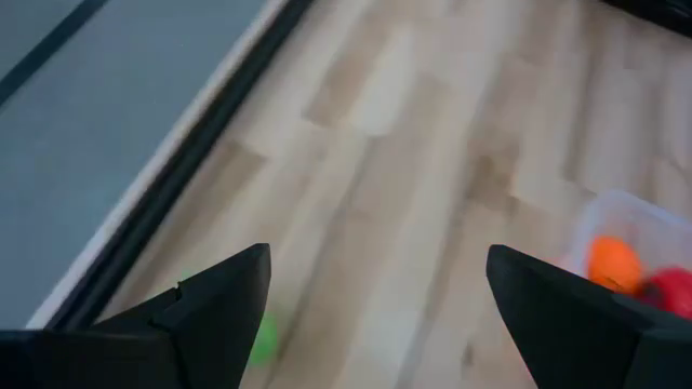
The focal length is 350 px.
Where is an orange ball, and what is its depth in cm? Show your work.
Location: (616, 269)
Edges: (589, 253), (643, 276)
Size in the image = √((643 - 589)² + (276 - 253)²) = 59 px
Real size ≈ 4.6 cm
Depth = focal length × real size / size in the image = 350 × 4.6 / 59 = 27.3 cm
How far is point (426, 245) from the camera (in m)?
0.309
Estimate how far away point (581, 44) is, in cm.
41.6
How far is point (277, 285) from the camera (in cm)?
28.2
